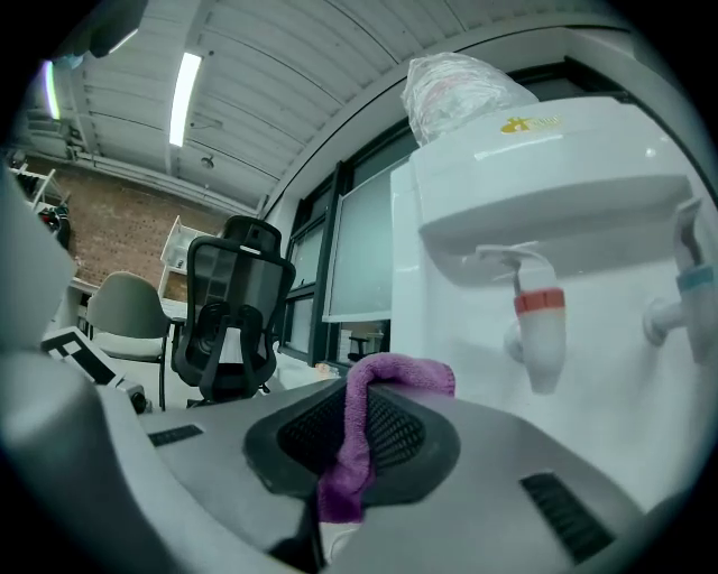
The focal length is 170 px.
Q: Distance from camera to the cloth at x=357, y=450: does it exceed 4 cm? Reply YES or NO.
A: YES
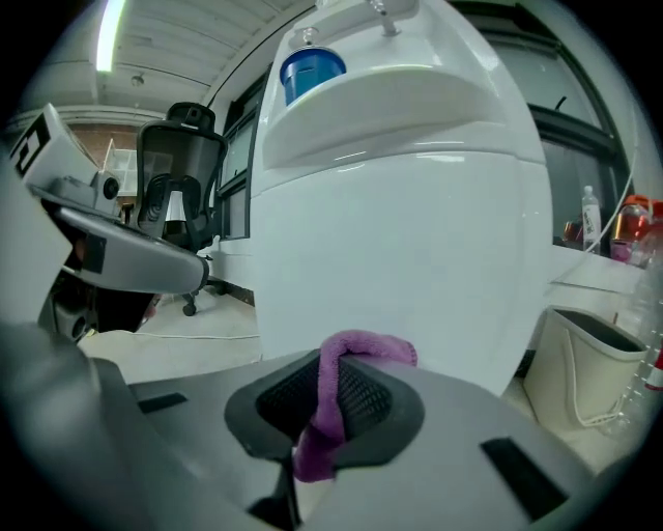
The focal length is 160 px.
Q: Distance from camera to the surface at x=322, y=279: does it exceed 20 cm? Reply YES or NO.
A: NO
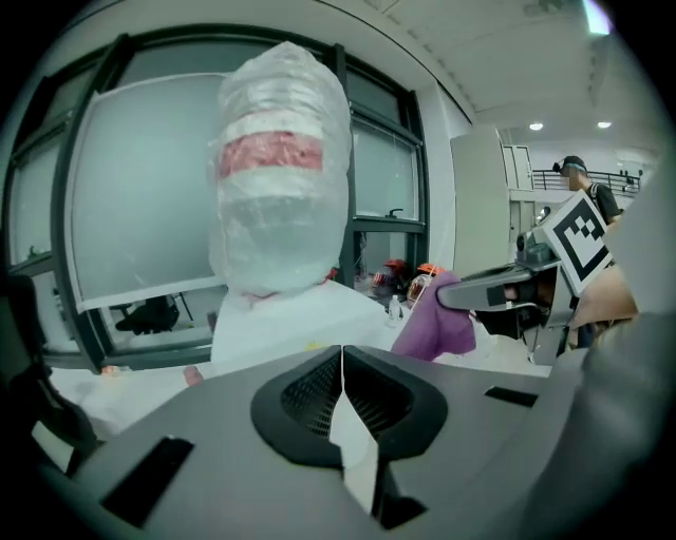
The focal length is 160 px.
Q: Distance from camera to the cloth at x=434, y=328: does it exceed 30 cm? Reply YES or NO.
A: NO
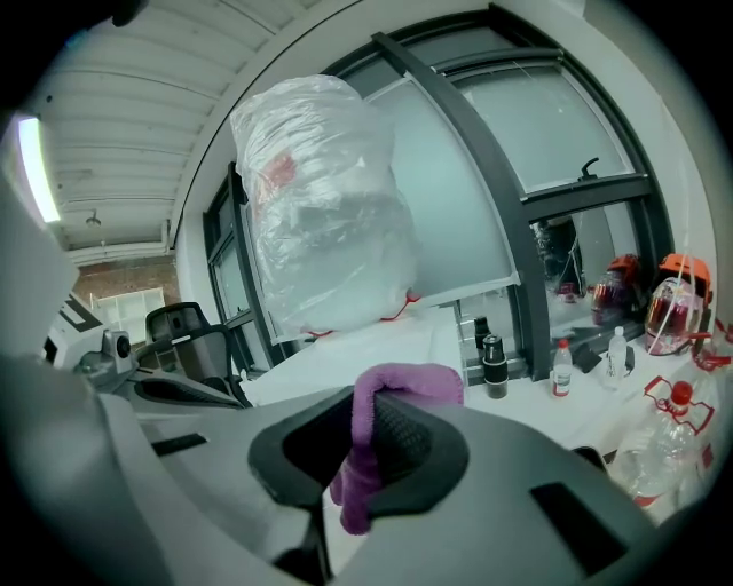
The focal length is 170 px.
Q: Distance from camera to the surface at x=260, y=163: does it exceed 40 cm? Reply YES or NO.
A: NO
